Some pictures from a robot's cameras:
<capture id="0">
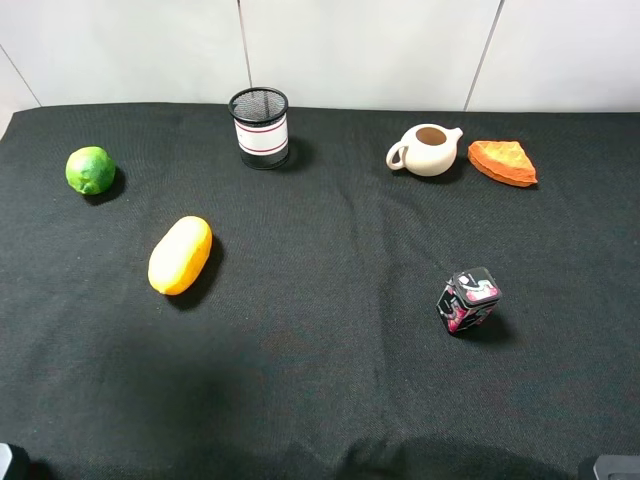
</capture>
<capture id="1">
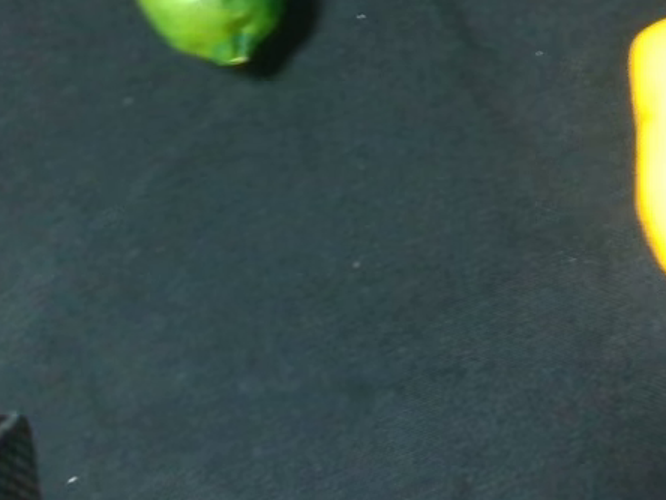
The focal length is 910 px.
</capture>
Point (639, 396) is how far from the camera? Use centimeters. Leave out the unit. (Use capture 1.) 38.1
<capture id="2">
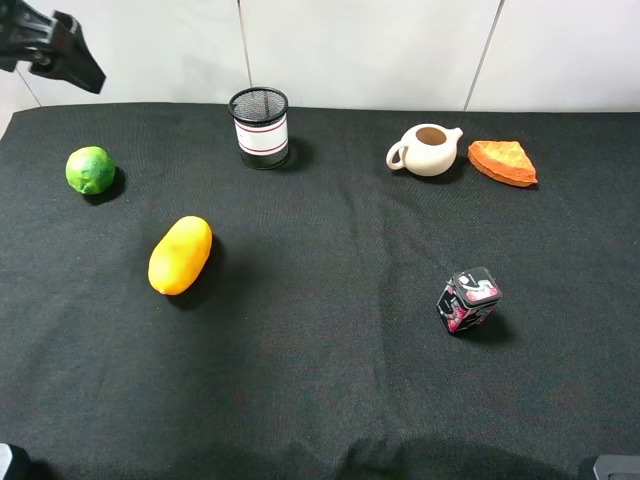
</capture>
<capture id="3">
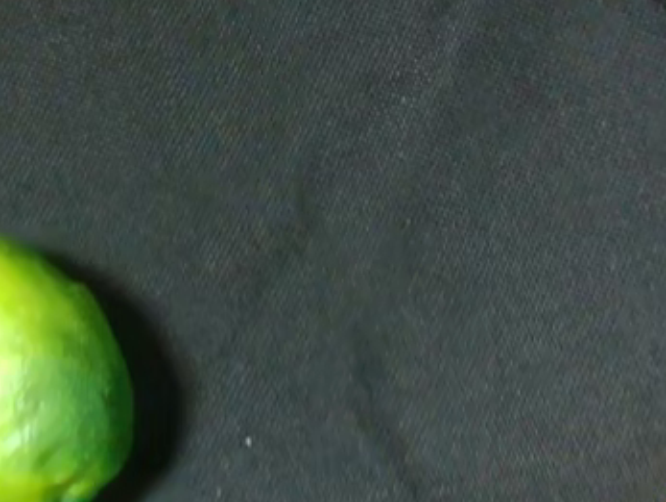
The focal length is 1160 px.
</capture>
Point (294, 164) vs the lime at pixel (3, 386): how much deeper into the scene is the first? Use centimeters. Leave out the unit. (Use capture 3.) 7.0
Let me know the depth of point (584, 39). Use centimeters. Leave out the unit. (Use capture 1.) 39.7
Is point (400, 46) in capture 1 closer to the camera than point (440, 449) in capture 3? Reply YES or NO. NO.
